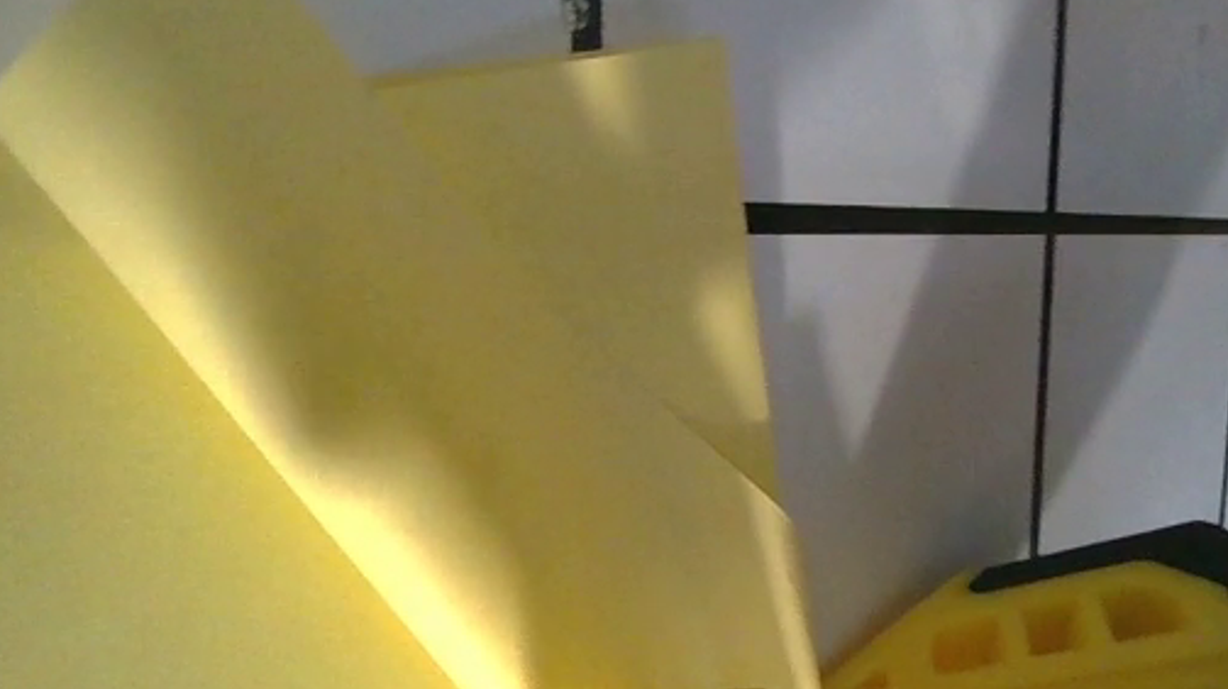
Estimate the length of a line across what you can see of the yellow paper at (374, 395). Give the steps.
Actual size ≈ 3.0 cm
Edge pixels: (283, 481), (517, 262)
Size in the image = sqrt((517 - 283)^2 + (481 - 262)^2) = 320 px
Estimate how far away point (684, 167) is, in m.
0.112
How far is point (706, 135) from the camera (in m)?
0.114
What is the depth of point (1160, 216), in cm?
20.5
